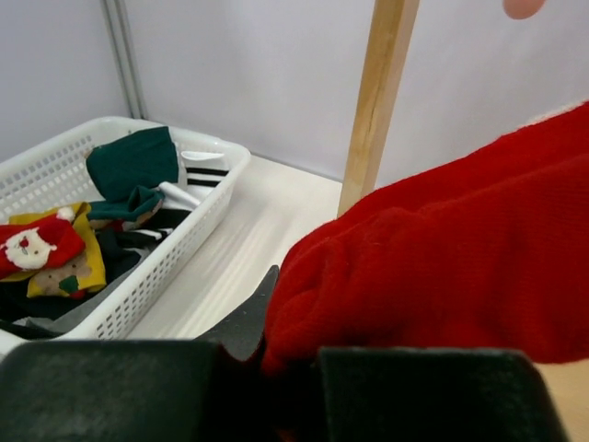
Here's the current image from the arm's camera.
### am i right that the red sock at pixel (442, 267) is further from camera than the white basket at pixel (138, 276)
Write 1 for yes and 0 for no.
0

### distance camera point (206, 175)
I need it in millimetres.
About 519 mm.

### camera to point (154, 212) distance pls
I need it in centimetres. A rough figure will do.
The depth is 44 cm.

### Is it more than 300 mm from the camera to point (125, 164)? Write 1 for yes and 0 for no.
1

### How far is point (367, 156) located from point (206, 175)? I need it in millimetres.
Somewhere around 318 mm.

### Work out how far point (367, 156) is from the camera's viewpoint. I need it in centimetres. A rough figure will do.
Maybe 26 cm.

